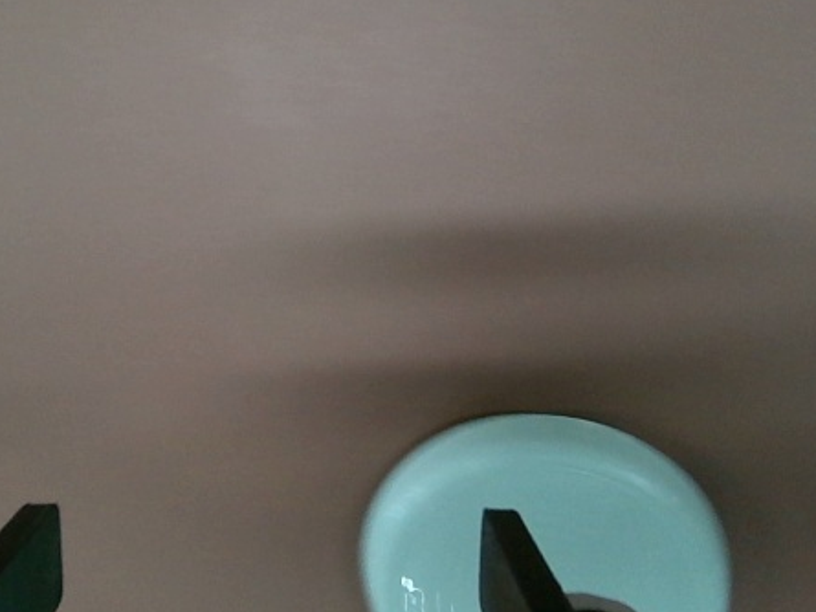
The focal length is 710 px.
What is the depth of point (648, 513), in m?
0.35
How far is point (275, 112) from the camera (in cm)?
35.3
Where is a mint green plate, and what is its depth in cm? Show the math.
Pixel: (628, 530)
Edges: (362, 564), (720, 526)
Size in the image = √((720 - 362)² + (564 - 526)²) = 360 px
Real size ≈ 18.2 cm
Distance from the camera = focal length · real size / size in the image = 710 · 18.2 / 360 = 35.9 cm
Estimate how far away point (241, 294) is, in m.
0.37
